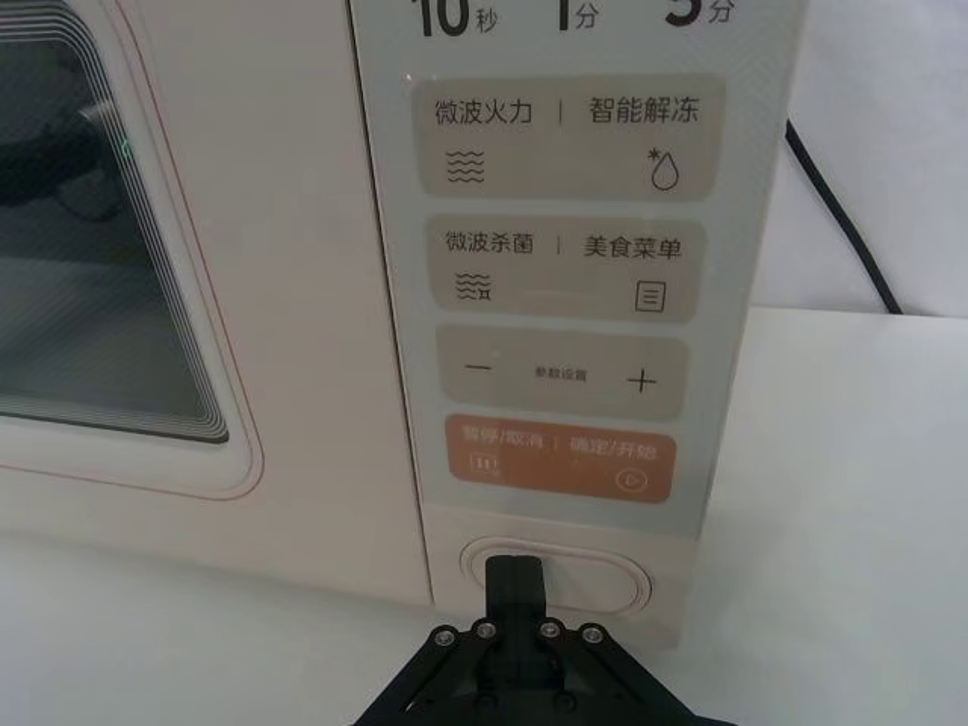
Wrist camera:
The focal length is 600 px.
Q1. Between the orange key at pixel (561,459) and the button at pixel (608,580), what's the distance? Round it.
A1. 5 centimeters

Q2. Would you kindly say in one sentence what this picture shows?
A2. It shows a black gripper in front of the door button of a pale microwave oven with Chinese labels.

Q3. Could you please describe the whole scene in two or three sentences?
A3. A pale microwave oven with a dark door window and a control panel labelled in Chinese stands on a white surface. The panel has several tan keys and an orange one, with an oval door button beneath them. A black gripper reaches in from the bottom of the view, and a black cable hangs against the white background on the right.

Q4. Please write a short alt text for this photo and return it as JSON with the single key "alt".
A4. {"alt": "Black gripper in front of a pale microwave's control panel with tan and orange keys"}

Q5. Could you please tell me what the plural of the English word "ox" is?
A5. Oxen

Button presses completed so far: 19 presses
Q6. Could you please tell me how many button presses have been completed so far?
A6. 19 presses

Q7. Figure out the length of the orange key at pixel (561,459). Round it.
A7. 6 centimeters

